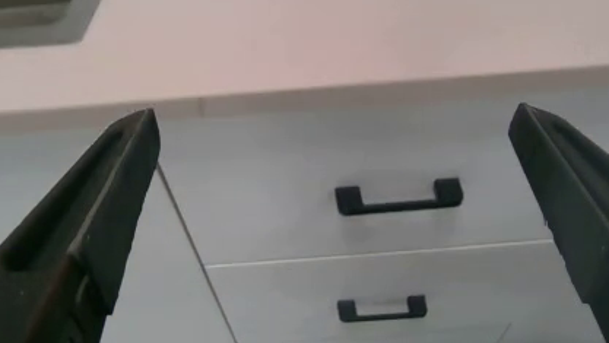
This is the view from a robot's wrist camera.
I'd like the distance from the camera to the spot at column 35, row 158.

about 33.8 cm

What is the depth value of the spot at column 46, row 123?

about 30.0 cm

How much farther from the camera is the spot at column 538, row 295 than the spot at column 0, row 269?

about 54.4 cm

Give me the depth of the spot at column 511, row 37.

about 30.6 cm

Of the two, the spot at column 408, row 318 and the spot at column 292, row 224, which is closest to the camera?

the spot at column 292, row 224

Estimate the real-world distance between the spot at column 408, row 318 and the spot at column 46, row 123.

about 45.9 cm

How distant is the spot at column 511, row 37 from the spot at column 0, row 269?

about 31.1 cm

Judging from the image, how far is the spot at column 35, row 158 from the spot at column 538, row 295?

about 59.4 cm

